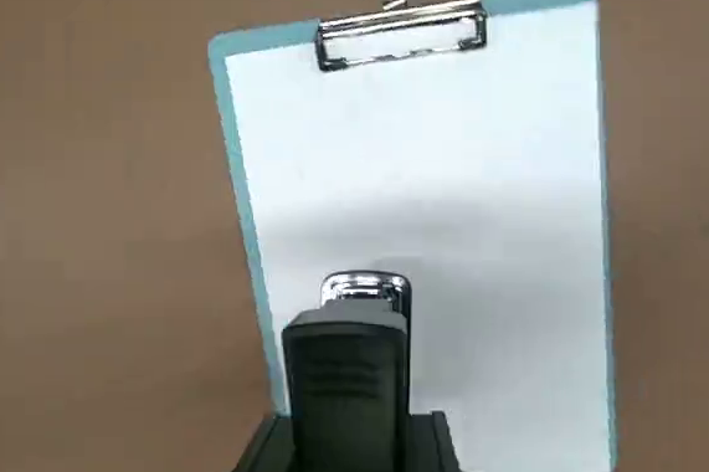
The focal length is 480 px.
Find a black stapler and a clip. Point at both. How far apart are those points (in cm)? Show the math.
Black stapler: pixel (345, 410), depth ≈ 12.2 cm
Clip: pixel (401, 34), depth ≈ 27.0 cm
Gap in the image plane ≈ 17.4 cm
Depth gap = 27.0 − 12.2 = 14.8 cm
Distance = √(gap in the image plane² + depth gap²) = √(17.4² + 14.8²) = 22.8 cm
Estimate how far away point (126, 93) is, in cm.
28.2
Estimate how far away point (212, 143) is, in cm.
28.7
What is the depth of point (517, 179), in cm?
28.6
